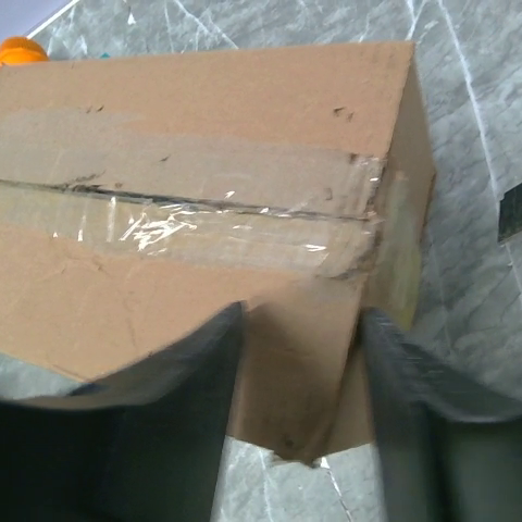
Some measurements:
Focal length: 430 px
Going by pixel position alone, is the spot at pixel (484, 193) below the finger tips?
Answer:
No
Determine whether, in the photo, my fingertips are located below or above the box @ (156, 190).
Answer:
Below
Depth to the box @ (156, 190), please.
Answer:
183 millimeters
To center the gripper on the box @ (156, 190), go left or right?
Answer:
Left
